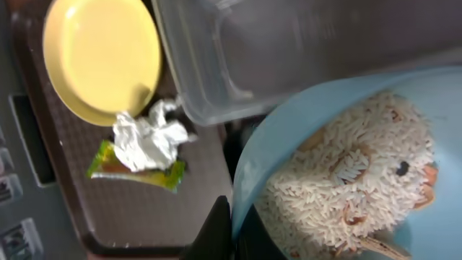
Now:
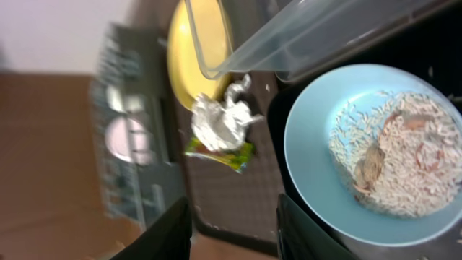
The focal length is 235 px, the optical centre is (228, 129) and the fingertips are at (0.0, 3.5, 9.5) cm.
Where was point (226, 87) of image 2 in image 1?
[152, 102]
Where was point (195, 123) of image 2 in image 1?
[117, 143]
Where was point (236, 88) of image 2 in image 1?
[168, 106]
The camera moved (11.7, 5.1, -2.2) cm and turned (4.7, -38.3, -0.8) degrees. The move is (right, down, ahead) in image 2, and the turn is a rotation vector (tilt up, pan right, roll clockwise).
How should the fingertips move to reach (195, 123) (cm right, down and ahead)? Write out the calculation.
In image 1: (117, 143)
Lens distortion: small
Without the rotation = (117, 143) rotated by (-4.7, 38.3, 0.8) degrees = (282, 161)
Parallax in x = 282 - 195 = 87 px
Pixels from centre = 282 - 228 = 54 px
Depth = (focal length · move right - pixels from centre · move ahead) / parallax = (235 · 11.7 - 54 · (-2.2)) / 87 = (2749.5 - (-118.8)) / 87 = 2868.3 / 87 = 33.0 cm
Right of the camera = (x - centre x) · depth / focal length = (195 - 228) · 33.0 / 235 = -4.6 cm
Down from the camera = (y - centre y) · depth / focal length = (123 - 129) · 33.0 / 235 = -0.8 cm
Offset = (right, down, depth) - fingertips = (-4.6, -0.8, 33.0) - (0.0, 3.5, 9.5) = (-4.6, -4.3, 23.5) cm
Would closing now pinch that exact spot? no
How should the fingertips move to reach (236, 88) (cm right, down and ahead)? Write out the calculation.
In image 1: (168, 106)
Lens distortion: small
Without the rotation = (168, 106) rotated by (-4.7, 38.3, 0.8) degrees = (333, 126)
Parallax in x = 333 - 236 = 97 px
Pixels from centre = 333 - 228 = 105 px
Depth = (focal length · move right - pixels from centre · move ahead) / parallax = (235 · 11.7 - 105 · (-2.2)) / 97 = (2749.5 - (-231)) / 97 = 2980.5 / 97 = 30.7 cm
Right of the camera = (x - centre x) · depth / focal length = (236 - 228) · 30.7 / 235 = 1.0 cm
Down from the camera = (y - centre y) · depth / focal length = (88 - 129) · 30.7 / 235 = -5.4 cm
Offset = (right, down, depth) - fingertips = (1.0, -5.4, 30.7) - (0.0, 3.5, 9.5) = (1.0, -8.9, 21.2) cm
Would closing now pinch that exact spot? no
